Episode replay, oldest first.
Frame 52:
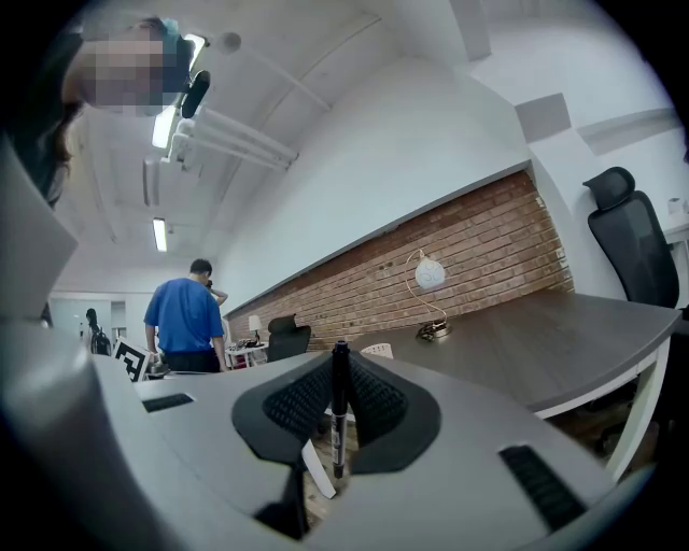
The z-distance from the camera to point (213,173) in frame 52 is 1.8m.
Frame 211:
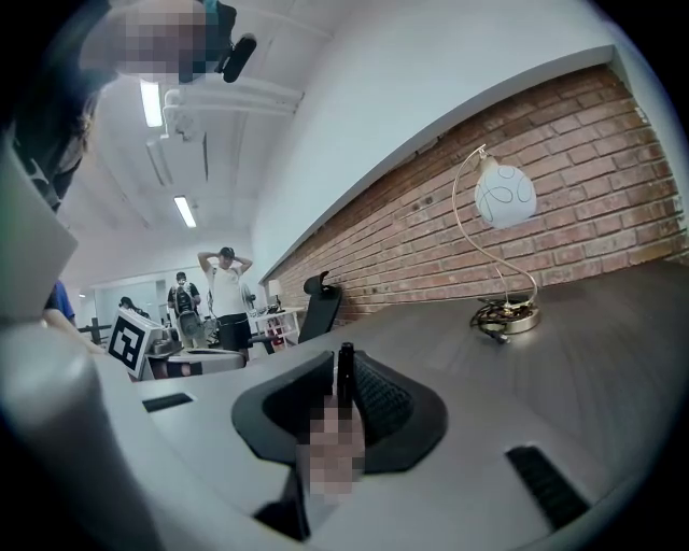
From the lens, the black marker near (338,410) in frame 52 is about 0.1m away.
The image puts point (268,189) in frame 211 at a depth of 2.2m.
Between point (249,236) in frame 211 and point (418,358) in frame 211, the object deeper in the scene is point (249,236) in frame 211.
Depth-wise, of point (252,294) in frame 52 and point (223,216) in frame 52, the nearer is point (252,294) in frame 52.
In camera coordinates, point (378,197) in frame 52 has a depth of 1.1m.
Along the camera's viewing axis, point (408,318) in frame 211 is 0.6m out.
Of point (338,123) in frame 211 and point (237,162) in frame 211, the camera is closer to point (338,123) in frame 211.
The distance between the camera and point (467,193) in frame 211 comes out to 0.5m.
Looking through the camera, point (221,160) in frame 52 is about 1.7m away.
